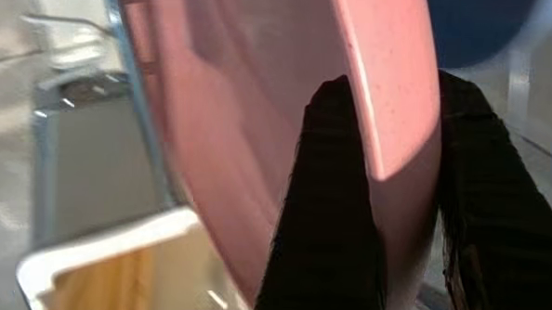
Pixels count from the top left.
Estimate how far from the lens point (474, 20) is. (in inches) 8.7 inches.
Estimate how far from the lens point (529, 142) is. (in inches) 17.0 inches.
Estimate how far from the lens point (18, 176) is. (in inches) 31.6 inches.
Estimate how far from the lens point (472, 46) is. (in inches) 8.8 inches.
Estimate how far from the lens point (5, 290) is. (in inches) 34.1 inches.
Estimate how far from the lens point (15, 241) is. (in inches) 33.1 inches.
